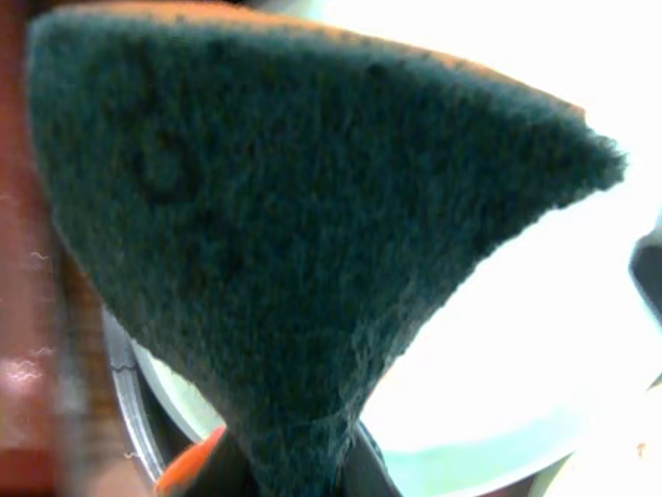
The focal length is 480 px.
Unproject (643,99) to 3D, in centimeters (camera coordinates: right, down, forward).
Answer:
(9.6, -4.6, 15.6)

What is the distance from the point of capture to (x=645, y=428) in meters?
0.208

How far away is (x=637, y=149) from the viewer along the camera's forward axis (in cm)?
16.4

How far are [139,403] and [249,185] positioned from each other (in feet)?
0.417

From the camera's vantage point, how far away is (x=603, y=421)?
19.6cm

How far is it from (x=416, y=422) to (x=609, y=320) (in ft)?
0.271

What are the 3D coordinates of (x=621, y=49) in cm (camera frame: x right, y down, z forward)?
(8.5, -5.9, 14.9)

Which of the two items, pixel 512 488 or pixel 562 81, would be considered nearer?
pixel 562 81

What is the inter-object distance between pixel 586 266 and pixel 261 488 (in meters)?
0.154

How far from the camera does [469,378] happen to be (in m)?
0.186

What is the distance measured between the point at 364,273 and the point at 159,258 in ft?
0.090

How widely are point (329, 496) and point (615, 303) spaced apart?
0.518 feet

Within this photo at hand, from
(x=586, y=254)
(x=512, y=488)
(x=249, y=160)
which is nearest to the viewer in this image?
(x=249, y=160)

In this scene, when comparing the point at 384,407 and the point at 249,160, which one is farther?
the point at 384,407

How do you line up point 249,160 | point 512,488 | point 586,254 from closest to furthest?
point 249,160 < point 586,254 < point 512,488

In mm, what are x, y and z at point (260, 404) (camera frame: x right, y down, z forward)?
(-10, 22, 65)

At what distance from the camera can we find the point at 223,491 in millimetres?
59

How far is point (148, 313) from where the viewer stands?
0.067m

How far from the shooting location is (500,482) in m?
0.190

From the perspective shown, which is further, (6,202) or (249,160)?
(6,202)

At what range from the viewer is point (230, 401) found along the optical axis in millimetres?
67

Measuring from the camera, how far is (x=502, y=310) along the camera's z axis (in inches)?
7.10

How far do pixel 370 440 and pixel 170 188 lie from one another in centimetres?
14.9
